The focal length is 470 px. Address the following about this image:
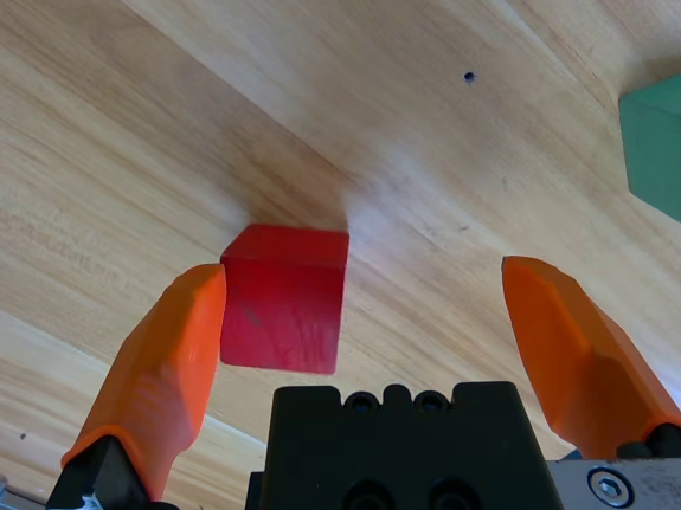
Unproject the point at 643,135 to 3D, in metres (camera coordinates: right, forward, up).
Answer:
(0.105, 0.160, 0.041)

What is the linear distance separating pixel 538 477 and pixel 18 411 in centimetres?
25.2

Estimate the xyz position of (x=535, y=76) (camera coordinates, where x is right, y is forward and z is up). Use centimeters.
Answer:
(6.8, 16.2, 6.3)

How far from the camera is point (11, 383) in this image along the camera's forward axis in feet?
0.717

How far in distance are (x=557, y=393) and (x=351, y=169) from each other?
104 millimetres

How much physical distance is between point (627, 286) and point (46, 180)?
0.244 metres

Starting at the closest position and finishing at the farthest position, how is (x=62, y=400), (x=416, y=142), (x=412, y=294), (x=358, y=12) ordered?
(x=358, y=12) → (x=416, y=142) → (x=412, y=294) → (x=62, y=400)

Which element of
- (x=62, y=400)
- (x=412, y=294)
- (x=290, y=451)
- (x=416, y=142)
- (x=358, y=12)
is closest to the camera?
(x=290, y=451)

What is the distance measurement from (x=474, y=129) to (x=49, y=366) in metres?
0.214

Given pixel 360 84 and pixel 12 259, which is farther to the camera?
pixel 12 259

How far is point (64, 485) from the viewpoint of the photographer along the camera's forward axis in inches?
2.80

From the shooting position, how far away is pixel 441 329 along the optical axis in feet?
0.701

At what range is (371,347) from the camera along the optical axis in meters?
0.217

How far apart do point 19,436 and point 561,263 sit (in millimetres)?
276

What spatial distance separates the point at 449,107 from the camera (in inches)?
6.54

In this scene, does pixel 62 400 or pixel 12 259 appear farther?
pixel 62 400

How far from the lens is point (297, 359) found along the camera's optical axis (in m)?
0.155

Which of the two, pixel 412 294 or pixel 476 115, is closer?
pixel 476 115

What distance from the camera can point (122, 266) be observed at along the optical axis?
0.627 feet

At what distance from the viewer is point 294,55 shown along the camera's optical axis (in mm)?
156

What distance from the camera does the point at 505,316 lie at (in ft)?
0.695

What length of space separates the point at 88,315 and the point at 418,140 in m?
0.158

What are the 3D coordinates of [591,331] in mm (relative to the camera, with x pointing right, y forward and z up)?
(54, 101, -17)
